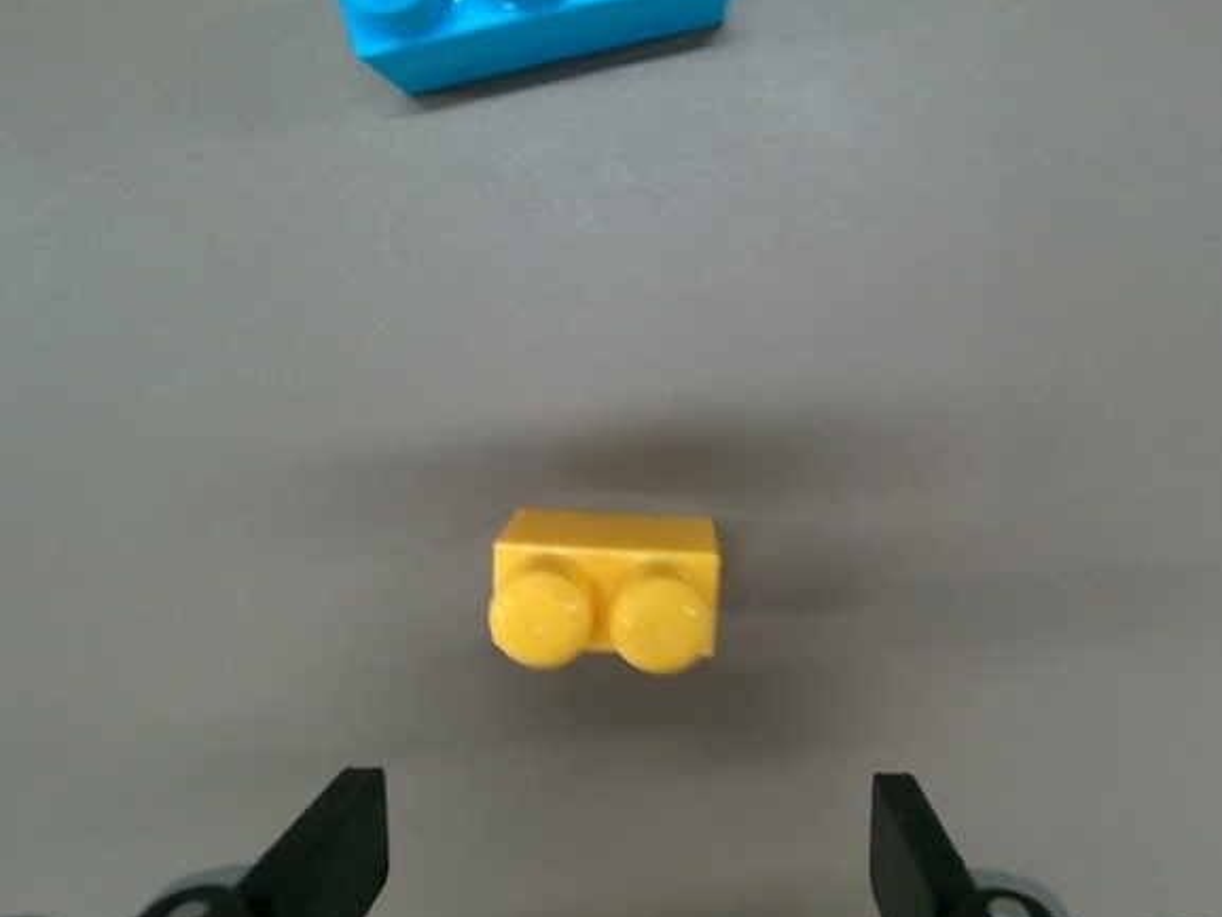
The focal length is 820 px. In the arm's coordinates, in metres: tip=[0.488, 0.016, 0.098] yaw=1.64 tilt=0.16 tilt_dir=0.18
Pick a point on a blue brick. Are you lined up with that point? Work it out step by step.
Blue brick: pixel (430, 24)
Spot straight below the gripper: (641, 658)
Offset right in the picture: about -0.044 m
Offset up in the picture: about 0.157 m
Picture right, in the arm's axes = (cos(yaw), sin(yaw)) = (cos(1.64), sin(1.64)) = (-0.069, 0.998)
Picture up, in the arm's axes = (-sin(yaw), cos(yaw)) = (-0.998, -0.069)
Move = offset right * picture right + offset up * picture up = -0.044 * (-0.069, 0.998) + 0.157 * (-0.998, -0.069) = (-0.154, -0.055) m
New position = tip + move = (0.488, 0.016) + (-0.154, -0.055) = (0.334, -0.039) m
Length of the move = sqrt((-0.154)^2 + (-0.055)^2) = 0.164 m
Lined up (within 0.02 m)? 0.164 >= 0.02, so no
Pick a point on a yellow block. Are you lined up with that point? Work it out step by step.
Yellow block: pixel (585, 581)
Spot straight below the gripper: (641, 658)
Offset right in the picture: about -0.015 m
Offset up in the picture: about 0.018 m
Picture right, in the arm's axes = (cos(yaw), sin(yaw)) = (cos(1.64), sin(1.64)) = (-0.069, 0.998)
Picture up, in the arm's axes = (-sin(yaw), cos(yaw)) = (-0.998, -0.069)
Move = offset right * picture right + offset up * picture up = -0.015 * (-0.069, 0.998) + 0.018 * (-0.998, -0.069) = (-0.017, -0.016) m
New position = tip + move = (0.488, 0.016) + (-0.017, -0.016) = (0.471, 0.000) m
Length of the move = sqrt((-0.017)^2 + (-0.016)^2) = 0.023 m
Lined up (within 0.02 m)? 0.023 >= 0.02, so no
